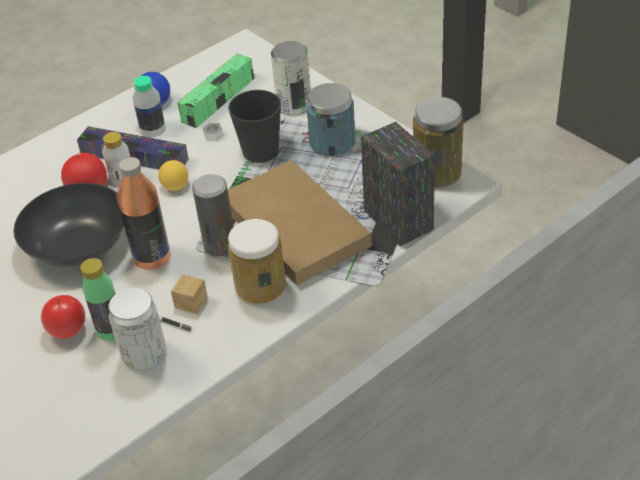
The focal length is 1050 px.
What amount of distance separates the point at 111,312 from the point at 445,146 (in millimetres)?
598

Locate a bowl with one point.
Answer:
[69, 224]

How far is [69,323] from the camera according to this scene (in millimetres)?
1525

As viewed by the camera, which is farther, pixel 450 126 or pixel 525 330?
pixel 450 126

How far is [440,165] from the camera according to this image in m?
1.709

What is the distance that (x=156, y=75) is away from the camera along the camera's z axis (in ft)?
6.323

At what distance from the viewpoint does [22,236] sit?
167.7 centimetres

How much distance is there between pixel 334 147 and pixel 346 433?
87.6cm

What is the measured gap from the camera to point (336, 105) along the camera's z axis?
1.759m

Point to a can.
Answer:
(291,76)

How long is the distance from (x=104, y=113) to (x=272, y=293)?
0.600 metres

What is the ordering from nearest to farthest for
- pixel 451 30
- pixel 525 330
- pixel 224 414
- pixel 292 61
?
1. pixel 525 330
2. pixel 292 61
3. pixel 224 414
4. pixel 451 30

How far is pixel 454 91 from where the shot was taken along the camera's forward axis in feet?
10.057

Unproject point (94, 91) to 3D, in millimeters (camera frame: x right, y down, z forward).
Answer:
(-723, -476, 3362)

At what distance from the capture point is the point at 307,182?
1735mm

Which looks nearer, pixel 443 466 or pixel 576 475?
pixel 443 466

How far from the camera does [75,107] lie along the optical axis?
130.14 inches

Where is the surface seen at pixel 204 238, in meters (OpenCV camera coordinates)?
(-0.181, -0.002, 1.641)

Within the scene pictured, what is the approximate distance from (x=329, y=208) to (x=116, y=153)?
1.239 feet
